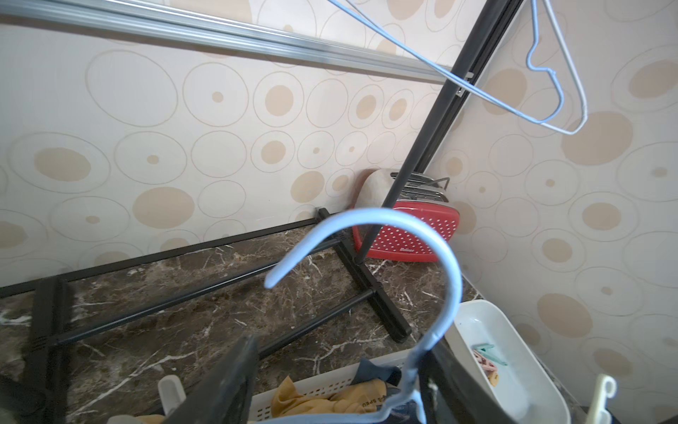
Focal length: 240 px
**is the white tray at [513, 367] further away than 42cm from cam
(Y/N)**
Y.

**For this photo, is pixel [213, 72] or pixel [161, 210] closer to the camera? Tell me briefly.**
Pixel [213, 72], it seems.

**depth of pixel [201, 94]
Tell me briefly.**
Pixel [201, 94] sits about 39.8cm away.

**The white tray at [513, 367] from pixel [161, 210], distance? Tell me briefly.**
Best guess: 85.6cm.

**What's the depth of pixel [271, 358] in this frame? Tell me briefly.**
44.5cm from the camera.

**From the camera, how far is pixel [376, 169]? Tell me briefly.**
Estimated at 77.8cm.

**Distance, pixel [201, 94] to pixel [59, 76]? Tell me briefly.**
I get 16.1cm.

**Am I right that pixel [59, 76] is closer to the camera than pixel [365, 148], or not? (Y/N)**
Y.

